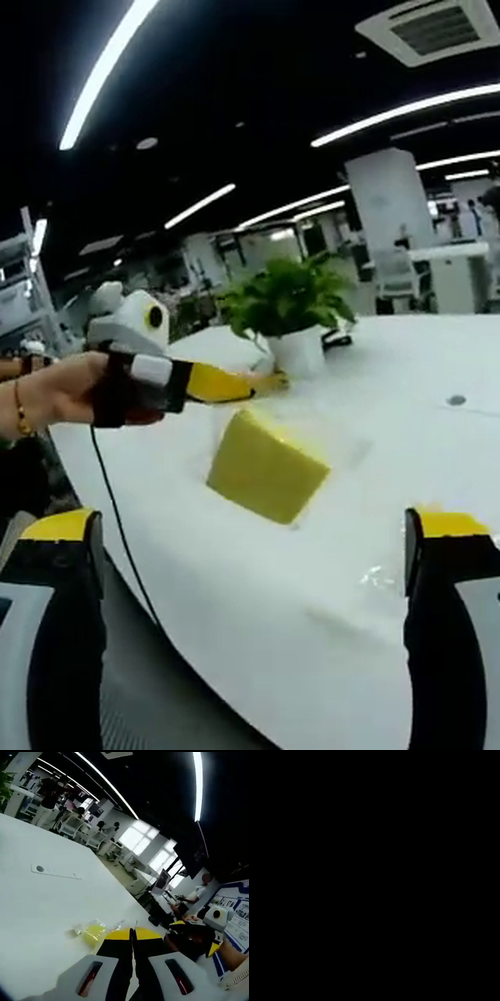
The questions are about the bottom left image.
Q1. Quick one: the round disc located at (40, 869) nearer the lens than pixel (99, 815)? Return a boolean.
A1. True

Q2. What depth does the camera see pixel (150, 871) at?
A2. ~4.93 metres.

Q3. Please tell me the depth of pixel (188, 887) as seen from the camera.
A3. ~4.13 metres.

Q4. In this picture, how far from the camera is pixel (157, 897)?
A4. ~1.01 metres.

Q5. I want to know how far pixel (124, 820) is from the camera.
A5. ~5.90 metres.

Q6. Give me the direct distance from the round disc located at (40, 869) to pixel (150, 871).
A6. ~4.80 metres.

